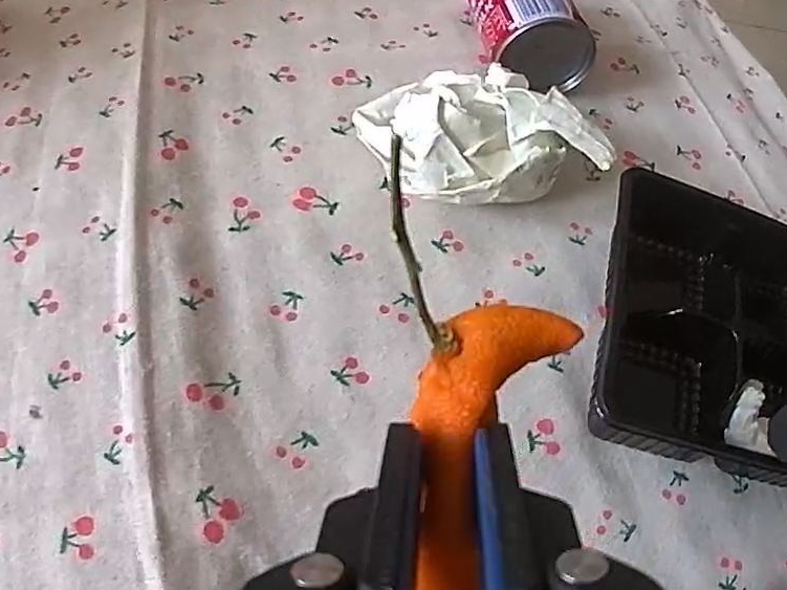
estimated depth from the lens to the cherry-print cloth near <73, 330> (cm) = 19
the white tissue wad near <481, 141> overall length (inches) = 3
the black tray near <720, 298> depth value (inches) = 10
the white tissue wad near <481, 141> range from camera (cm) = 23
